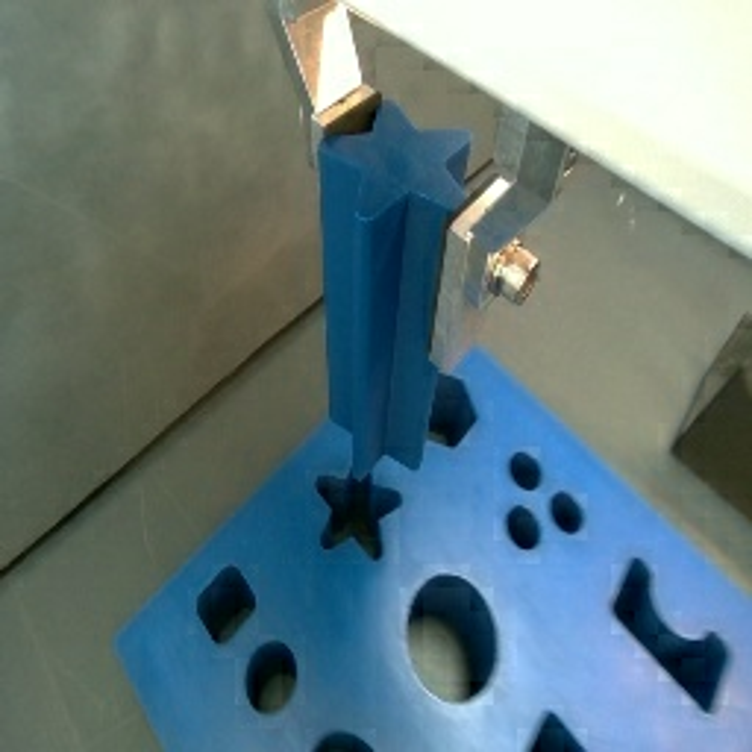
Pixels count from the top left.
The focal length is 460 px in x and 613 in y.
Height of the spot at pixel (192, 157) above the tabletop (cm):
9
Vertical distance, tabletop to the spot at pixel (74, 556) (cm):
0
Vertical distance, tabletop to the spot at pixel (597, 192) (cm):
0
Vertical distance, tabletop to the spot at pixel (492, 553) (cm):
5
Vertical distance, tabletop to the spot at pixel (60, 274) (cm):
8
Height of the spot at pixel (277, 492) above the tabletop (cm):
5
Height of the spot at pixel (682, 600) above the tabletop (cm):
5
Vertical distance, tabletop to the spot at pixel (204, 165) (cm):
9
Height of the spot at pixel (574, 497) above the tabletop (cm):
5
